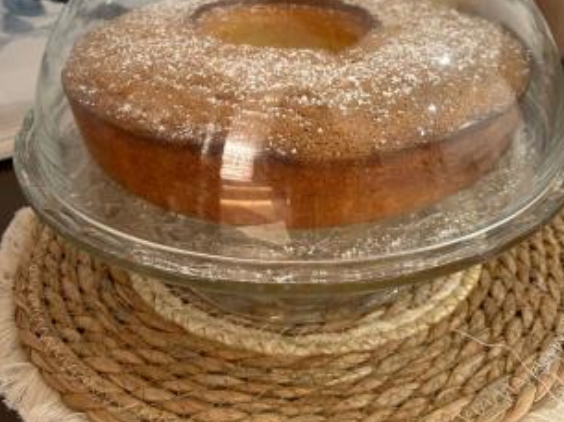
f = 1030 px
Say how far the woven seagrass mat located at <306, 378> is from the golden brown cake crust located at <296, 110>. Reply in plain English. Around 158 millimetres, point to point.
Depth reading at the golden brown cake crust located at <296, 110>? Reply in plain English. The camera is 564 millimetres from the golden brown cake crust located at <296, 110>.
